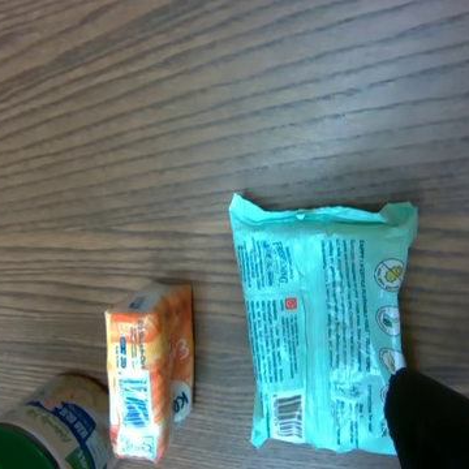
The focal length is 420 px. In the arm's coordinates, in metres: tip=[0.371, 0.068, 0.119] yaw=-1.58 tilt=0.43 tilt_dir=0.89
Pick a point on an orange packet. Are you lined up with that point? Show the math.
Orange packet: pixel (151, 318)
Spot straight below the gripper: (264, 276)
Error right in the picture ≈ -0.045 m
Error up in the picture ≈ -0.018 m
Picture right, in the arm's axes = (cos(yaw), sin(yaw)) = (cos(-1.58), sin(-1.58)) = (-0.009, -1.000)
Picture up, in the arm's axes = (-sin(yaw), cos(yaw)) = (1.000, -0.009)
Move = error right × picture right + error up × picture up = -0.045 × (-0.009, -1.000) + (-0.018) × (1.000, -0.009) = (-0.018, 0.045) m
Goal = tip + move = (0.371, 0.068) + (-0.018, 0.045) = (0.353, 0.113) m
Length of the move = √((-0.018)² + 0.045²) = 0.048 m
Lined up (within 0.02 m)? 0.048 ≥ 0.02, so no
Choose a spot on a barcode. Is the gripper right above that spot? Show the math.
Barcode: pixel (133, 384)
Spot straight below the gripper: (264, 276)
Error right in the picture ≈ -0.053 m
Error up in the picture ≈ -0.049 m
Picture right, in the arm's axes = (cos(yaw), sin(yaw)) = (cos(-1.58), sin(-1.58)) = (-0.009, -1.000)
Picture up, in the arm's axes = (-sin(yaw), cos(yaw)) = (1.000, -0.009)
Move = error right × picture right + error up × picture up = -0.053 × (-0.009, -1.000) + (-0.049) × (1.000, -0.009) = (-0.049, 0.053) m
Goal = tip + move = (0.371, 0.068) + (-0.049, 0.053) = (0.322, 0.121) m
Length of the move = √((-0.049)² + 0.053²) = 0.072 m
Lined up (within 0.02 m)? 0.072 ≥ 0.02, so no
